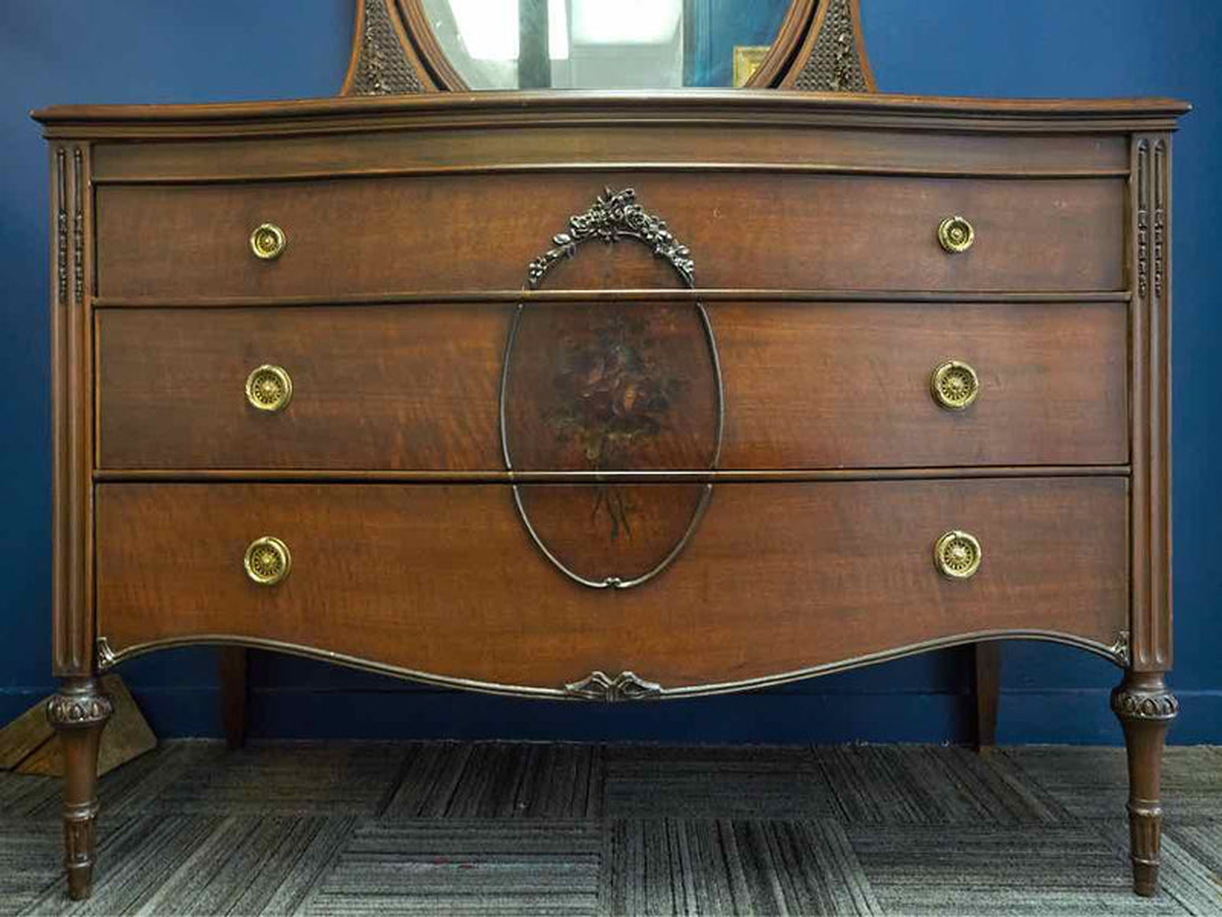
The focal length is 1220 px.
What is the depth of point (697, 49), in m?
1.772
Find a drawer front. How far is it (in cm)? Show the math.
Position in the image: (762, 372)
Edge pixels: (106, 387), (1121, 387)
Size in pixels = 1121 - 106 = 1015 px
Actual size ≈ 109.5 cm
Distance = focal length · actual size / size in pixels = 1220 · 109.5 / 1015 = 131.6 cm
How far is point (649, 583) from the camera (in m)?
1.316
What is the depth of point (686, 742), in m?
1.860
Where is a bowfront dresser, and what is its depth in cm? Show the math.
Position in the image: (614, 393)
Edge pixels: (55, 393), (1164, 393)
Size in pixels = 1164 - 55 = 1109 px
Actual size ≈ 119.6 cm
Distance = focal length · actual size / size in pixels = 1220 · 119.6 / 1109 = 131.6 cm
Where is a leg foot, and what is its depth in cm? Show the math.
Position in the image: (80, 774)
Edge pixels: (80, 679), (80, 899)
Size in pixels = 899 - 679 = 220 px
Actual size ≈ 24.6 cm
Distance = focal length · actual size / size in pixels = 1220 · 24.6 / 220 = 136.4 cm
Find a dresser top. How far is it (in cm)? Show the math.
Position in the image: (601, 107)
Edge pixels: (32, 116), (1187, 107)
Size in pixels = √((1187 - 32)² + (116 - 107)²) = 1155 px
Actual size ≈ 123.5 cm
Distance = focal length · actual size / size in pixels = 1220 · 123.5 / 1155 = 130.5 cm
